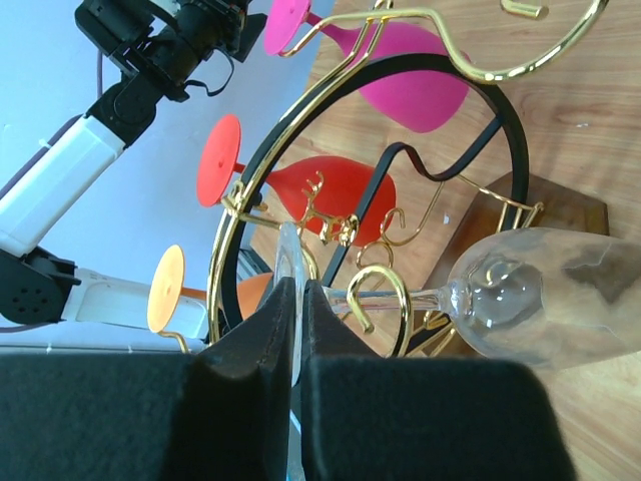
Query: what depth is point (30, 217) at
I need it in cm.
Result: Looks like 44.3 centimeters.
Query: what depth is point (274, 339) at
I need it in cm.
Result: Looks like 8.8 centimeters.
Query: what depth is point (415, 108) at
I need it in cm.
Result: Looks like 36.3 centimeters.
Query: what depth is point (98, 124) at
I need it in cm.
Result: Looks like 45.5 centimeters.
Query: what depth is point (573, 89) at
I need it in cm.
Result: Looks like 36.4 centimeters.
Query: what depth is point (223, 122) at
I need it in cm.
Result: Looks like 31.4 centimeters.
